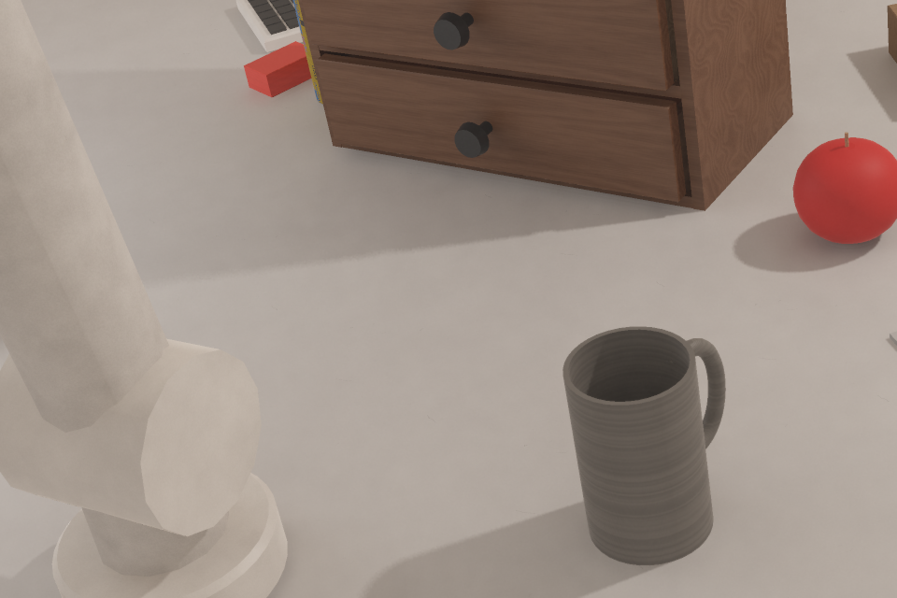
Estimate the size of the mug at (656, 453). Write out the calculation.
Real size ≈ 13.0 cm
Edge pixels: (635, 326), (674, 560)
Size in the image = √((674 - 635)² + (560 - 326)²) = 237 px
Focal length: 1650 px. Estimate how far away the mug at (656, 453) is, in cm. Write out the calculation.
Distance from the camera = focal length × real size / size in the image = 1650 × 13.0 / 237 = 90.5 cm
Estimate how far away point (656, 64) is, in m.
1.140
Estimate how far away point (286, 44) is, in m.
1.583
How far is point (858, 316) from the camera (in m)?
1.060
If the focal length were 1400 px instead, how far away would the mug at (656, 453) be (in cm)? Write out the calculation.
Distance from the camera = focal length × real size / size in the image = 1400 × 13.0 / 237 = 76.8 cm
